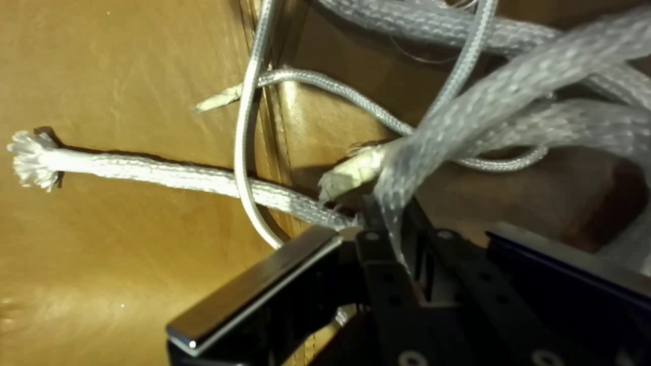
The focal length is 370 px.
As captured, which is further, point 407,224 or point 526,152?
point 526,152

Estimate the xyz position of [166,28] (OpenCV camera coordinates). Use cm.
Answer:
(-7.9, -7.8, 18.8)

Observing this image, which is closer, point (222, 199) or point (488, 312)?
point (488, 312)

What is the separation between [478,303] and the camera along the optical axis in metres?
0.09

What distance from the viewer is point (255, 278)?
0.336 ft

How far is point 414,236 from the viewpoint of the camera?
0.449 ft

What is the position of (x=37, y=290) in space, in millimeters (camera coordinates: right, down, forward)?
(-187, 70, 243)

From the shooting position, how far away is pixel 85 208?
22.5 centimetres

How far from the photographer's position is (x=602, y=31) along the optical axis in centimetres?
13.5

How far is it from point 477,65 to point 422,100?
28 millimetres

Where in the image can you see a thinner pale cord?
[243, 132]

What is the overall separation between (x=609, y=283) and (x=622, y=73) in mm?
99

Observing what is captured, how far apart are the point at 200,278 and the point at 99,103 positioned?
0.11 m

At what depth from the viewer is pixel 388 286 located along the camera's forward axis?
0.09m

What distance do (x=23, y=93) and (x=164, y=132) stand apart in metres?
0.08

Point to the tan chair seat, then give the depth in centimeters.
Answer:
(127, 265), 23.2 centimeters

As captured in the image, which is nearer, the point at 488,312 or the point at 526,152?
the point at 488,312

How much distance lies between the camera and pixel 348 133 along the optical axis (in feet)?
0.61

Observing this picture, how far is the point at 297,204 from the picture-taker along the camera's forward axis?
19.9 cm

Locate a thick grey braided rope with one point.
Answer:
(473, 101)
